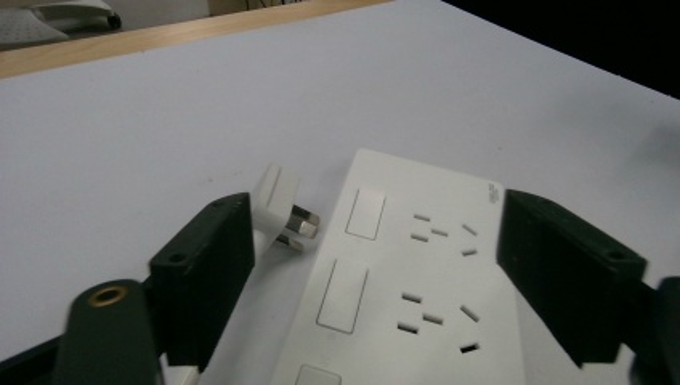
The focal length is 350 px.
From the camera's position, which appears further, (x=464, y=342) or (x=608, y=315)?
(x=464, y=342)

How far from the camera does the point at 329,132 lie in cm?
24.8

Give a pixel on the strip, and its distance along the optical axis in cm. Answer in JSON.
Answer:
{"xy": [417, 281], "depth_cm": 14.3}

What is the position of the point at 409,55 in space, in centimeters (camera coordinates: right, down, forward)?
(7.1, -14.1, 35.5)

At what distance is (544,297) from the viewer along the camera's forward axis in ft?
0.268

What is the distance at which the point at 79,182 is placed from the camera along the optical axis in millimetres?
191

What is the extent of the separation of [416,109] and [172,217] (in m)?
0.198

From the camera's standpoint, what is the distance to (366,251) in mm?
151

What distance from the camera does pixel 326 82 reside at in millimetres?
297

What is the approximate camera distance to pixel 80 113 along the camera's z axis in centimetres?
23.2

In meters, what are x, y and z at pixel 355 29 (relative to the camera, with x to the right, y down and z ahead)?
(0.016, -0.181, 0.386)

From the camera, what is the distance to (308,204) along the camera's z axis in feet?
0.652

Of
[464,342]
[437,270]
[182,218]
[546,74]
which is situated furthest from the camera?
[546,74]

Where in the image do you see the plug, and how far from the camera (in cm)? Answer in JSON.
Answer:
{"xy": [283, 210], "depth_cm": 15.3}

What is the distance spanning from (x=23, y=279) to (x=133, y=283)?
0.129 m

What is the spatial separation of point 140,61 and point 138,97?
0.055 m

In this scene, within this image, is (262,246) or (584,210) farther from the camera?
(584,210)

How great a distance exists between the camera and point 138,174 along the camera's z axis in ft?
0.657

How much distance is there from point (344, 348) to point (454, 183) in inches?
4.26
